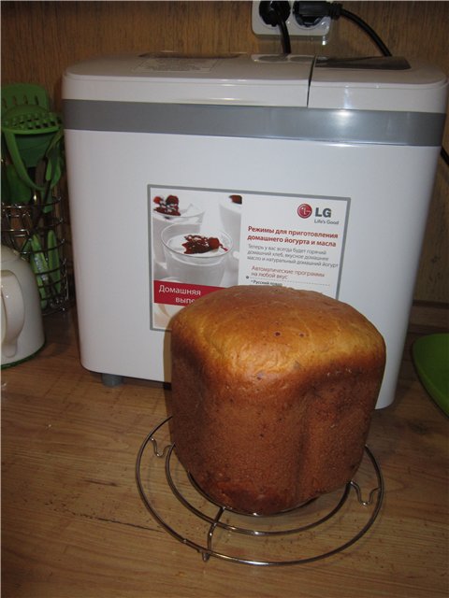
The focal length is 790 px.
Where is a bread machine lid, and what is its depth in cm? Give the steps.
Position in the image: (192, 78)
Opposite edges: (65, 78), (308, 80)
Apparent size = √((308 − 65)² + (80 − 78)²) = 243 px
Real size ≈ 18.9 cm
Depth = focal length × real size ÷ apparent size = 790 × 18.9 ÷ 243 = 61.4 cm
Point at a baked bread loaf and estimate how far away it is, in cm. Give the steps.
Position in the image: (272, 394)
Opposite edges: (252, 512), (291, 290)
Apparent size = √((291 − 252)² + (512 − 290)²) = 225 px
Real size ≈ 16.1 cm
Depth = focal length × real size ÷ apparent size = 790 × 16.1 ÷ 225 = 56.5 cm
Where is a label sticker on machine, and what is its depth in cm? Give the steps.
Position in the image: (239, 243)
Opposite edges: (150, 252), (344, 234)
Apparent size = √((344 − 150)² + (252 − 234)²) = 195 px
Real size ≈ 15.9 cm
Depth = focal length × real size ÷ apparent size = 790 × 15.9 ÷ 195 = 64.4 cm
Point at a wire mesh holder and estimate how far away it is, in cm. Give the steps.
Position in the image: (252, 523)
Opposite edges: (139, 493), (368, 529)
Apparent size = √((368 − 139)² + (529 − 493)²) = 232 px
Real size ≈ 17.5 cm
Depth = focal length × real size ÷ apparent size = 790 × 17.5 ÷ 232 = 59.6 cm
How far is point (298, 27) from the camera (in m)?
0.779
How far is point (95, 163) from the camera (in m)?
0.643
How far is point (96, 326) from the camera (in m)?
0.703
